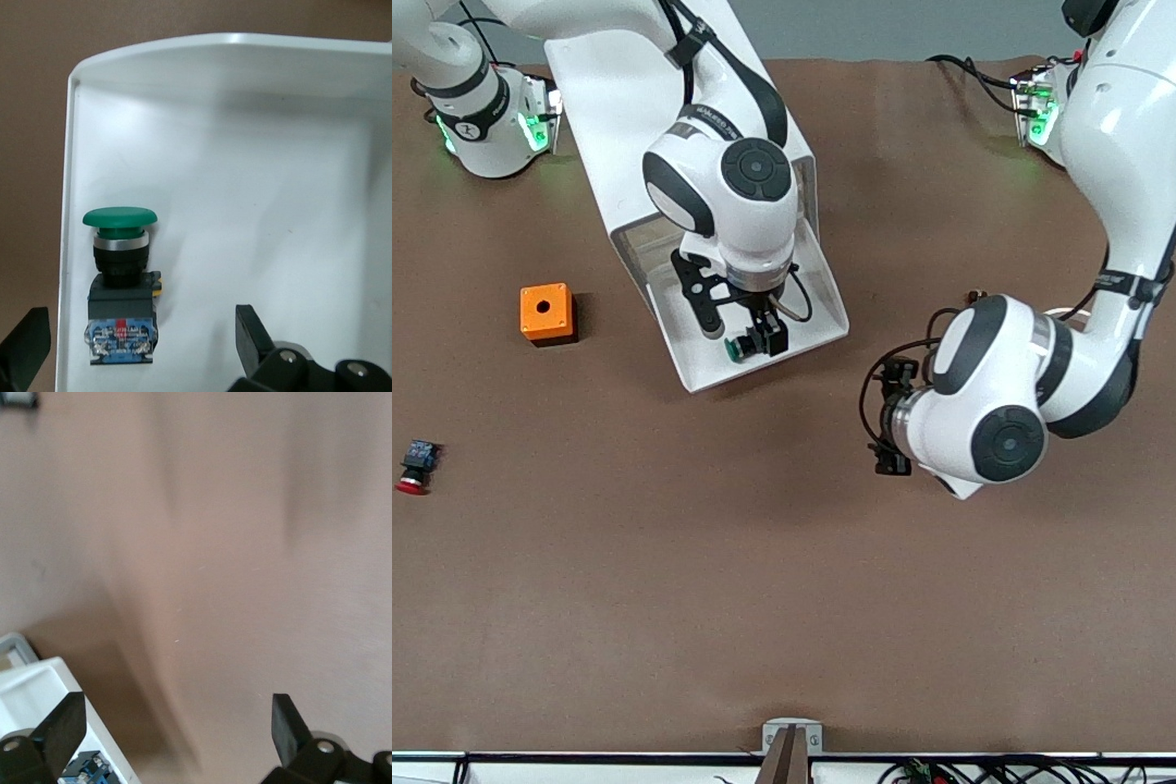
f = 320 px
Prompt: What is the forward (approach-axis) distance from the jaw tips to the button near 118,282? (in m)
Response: Approximately 0.028 meters

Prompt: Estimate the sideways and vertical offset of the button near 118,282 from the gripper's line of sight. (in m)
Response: 0.016 meters to the left / 0.005 meters up

